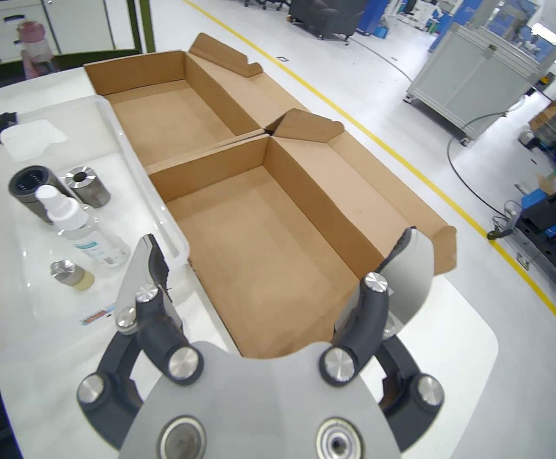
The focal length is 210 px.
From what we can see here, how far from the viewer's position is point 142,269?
94mm

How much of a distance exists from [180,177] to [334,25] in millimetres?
3942

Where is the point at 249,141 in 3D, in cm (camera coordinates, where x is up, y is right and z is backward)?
(13.4, -3.7, -34.8)

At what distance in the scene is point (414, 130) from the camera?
2066mm

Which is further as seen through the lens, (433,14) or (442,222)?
(433,14)

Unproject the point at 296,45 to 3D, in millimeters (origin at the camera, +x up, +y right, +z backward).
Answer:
(2247, 328, -2566)

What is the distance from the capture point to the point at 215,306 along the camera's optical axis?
0.271 metres

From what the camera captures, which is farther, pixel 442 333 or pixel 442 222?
pixel 442 222

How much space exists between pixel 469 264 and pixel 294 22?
4051mm

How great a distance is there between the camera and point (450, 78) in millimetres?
2030

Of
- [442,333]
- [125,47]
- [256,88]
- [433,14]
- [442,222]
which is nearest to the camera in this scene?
[442,333]

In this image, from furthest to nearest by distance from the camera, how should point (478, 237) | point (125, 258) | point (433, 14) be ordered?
point (433, 14), point (478, 237), point (125, 258)

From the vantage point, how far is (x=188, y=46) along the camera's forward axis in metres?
1.908

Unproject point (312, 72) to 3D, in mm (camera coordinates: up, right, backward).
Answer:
(1601, 449, -2190)

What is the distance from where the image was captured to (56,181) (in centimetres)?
25.4

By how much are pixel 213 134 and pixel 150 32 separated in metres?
0.471

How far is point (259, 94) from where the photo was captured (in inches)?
21.72

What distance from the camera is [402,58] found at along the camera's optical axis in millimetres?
3652

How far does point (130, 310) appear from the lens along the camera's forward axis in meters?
0.081

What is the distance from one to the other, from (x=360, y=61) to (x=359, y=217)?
11.841 feet

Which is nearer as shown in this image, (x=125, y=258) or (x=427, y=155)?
(x=125, y=258)

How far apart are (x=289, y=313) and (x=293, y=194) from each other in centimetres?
19.9

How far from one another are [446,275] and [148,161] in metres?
1.541
